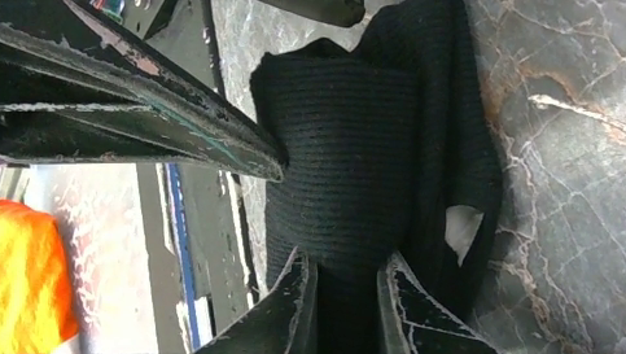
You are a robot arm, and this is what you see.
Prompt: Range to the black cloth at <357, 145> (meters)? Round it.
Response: Estimated at 0.13 meters.

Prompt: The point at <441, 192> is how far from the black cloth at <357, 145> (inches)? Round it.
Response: ~1 inch

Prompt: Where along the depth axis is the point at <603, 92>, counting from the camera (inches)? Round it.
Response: 4 inches.

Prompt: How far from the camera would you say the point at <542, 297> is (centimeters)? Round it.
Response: I'd say 12 centimeters.

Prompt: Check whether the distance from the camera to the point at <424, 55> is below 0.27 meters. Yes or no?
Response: Yes.

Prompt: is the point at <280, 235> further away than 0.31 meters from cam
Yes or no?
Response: No.

